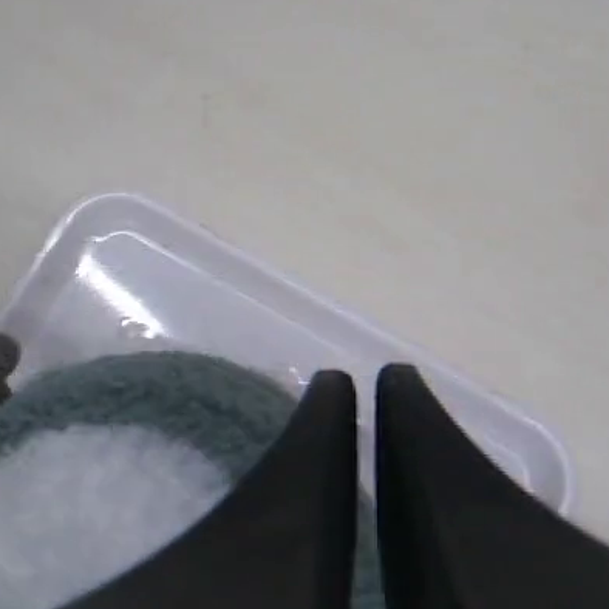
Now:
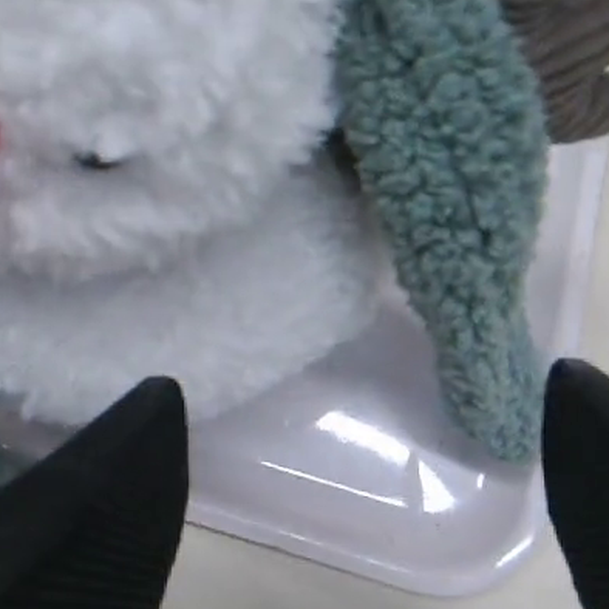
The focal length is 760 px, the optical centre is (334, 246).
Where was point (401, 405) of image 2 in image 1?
out of view
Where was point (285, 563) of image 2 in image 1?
out of view
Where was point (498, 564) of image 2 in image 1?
out of view
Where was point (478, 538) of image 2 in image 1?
out of view
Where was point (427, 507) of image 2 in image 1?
out of view
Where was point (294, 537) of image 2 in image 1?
out of view
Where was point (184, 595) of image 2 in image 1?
out of view
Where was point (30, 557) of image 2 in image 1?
on the gripper
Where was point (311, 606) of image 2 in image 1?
out of view
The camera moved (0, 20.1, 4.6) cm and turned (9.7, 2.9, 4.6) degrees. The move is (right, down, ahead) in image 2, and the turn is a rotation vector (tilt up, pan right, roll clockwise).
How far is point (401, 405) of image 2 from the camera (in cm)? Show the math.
In image 1: out of view, so can't triangulate
Depth: about 23.3 cm
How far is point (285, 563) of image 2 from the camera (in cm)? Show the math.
In image 1: out of view, so can't triangulate
Depth: about 21.8 cm
